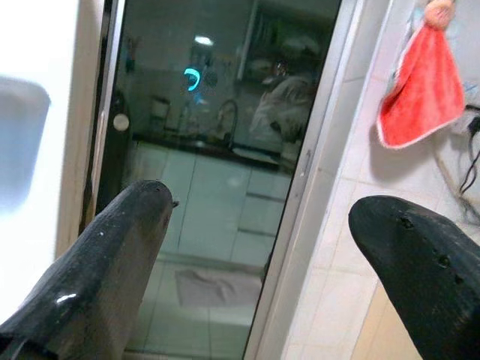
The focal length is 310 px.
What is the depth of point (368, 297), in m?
0.888
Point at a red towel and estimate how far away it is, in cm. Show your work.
Pixel: (424, 82)
Endpoints: (403, 147), (448, 47)
Span in pixels = √((448 - 403)² + (147 - 47)²) = 110 px
True span ≈ 23.9 cm
Distance = focal length · true span / span in pixels = 310 · 23.9 / 110 = 67.4 cm
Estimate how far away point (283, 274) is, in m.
0.926
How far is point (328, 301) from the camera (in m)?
0.879
